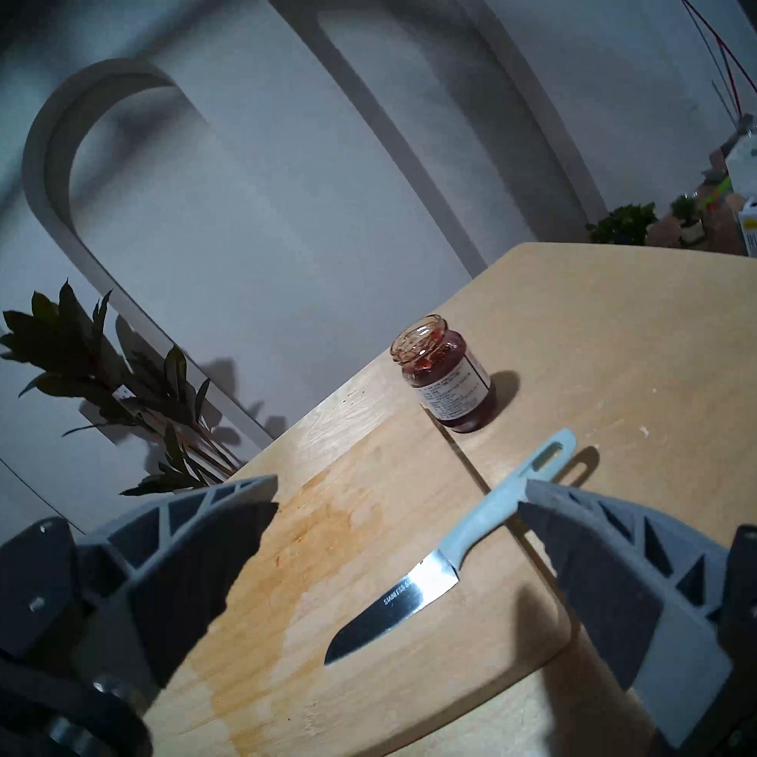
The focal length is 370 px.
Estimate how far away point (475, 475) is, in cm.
26.5
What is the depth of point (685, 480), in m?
0.170
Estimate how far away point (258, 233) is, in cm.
163.1
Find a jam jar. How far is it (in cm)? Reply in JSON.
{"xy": [447, 377], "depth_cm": 27.8}
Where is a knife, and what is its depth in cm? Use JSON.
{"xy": [433, 577], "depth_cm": 20.1}
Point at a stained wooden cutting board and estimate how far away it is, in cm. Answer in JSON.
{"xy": [253, 690], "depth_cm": 20.9}
